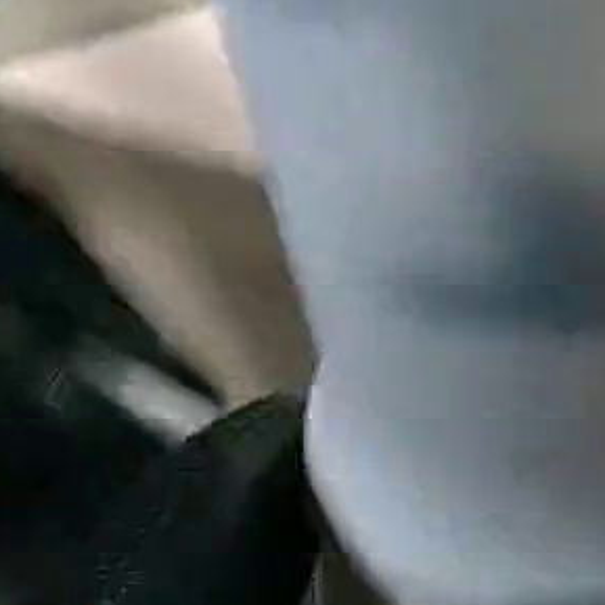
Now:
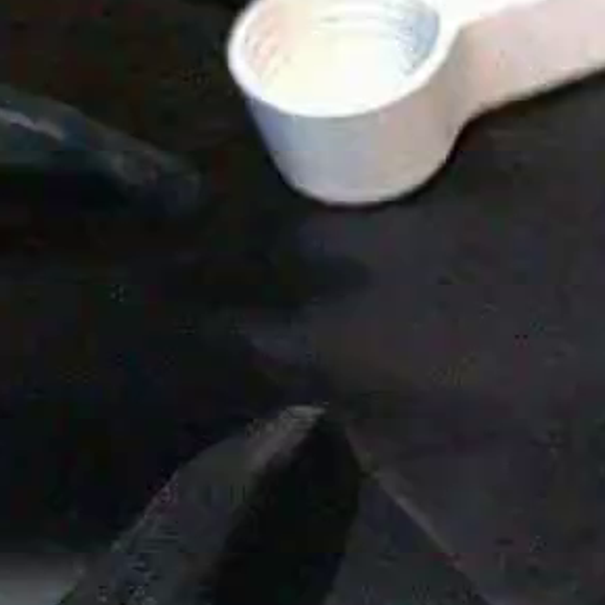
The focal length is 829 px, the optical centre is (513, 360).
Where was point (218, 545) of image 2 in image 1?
on the gripper
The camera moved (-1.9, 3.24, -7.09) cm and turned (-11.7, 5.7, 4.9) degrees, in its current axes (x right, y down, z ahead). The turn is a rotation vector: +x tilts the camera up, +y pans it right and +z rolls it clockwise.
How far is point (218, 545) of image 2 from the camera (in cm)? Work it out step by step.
Same point in image 1: it moves with the camera, so can't triangulate
Depth ≈ 7.7 cm
